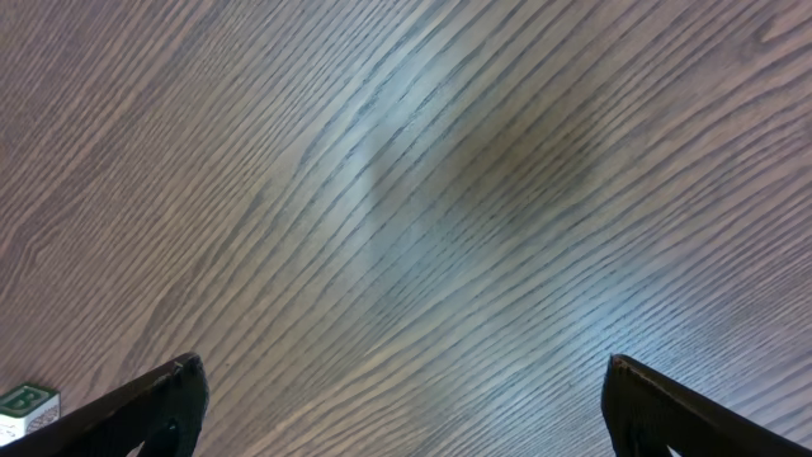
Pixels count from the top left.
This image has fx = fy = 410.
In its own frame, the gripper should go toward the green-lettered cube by 273 mm to the left and 170 mm down.
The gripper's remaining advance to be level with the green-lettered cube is 144 mm.
